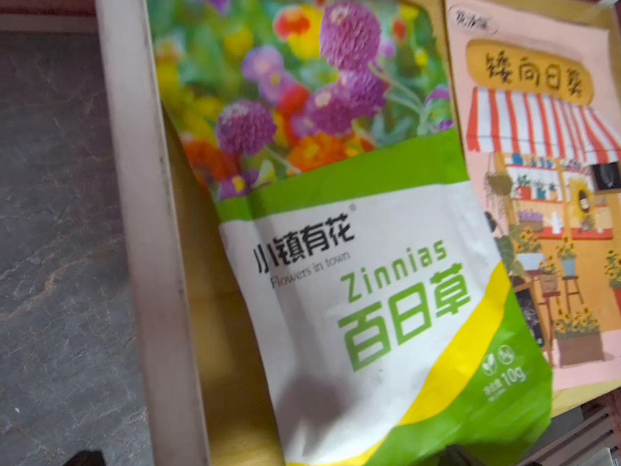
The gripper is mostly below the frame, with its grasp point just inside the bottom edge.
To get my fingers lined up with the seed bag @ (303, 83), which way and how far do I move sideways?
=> right 0.4 inches
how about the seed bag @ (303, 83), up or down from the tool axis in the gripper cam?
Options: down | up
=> up
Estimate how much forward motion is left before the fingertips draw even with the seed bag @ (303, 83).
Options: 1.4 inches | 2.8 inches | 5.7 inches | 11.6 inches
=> 2.8 inches
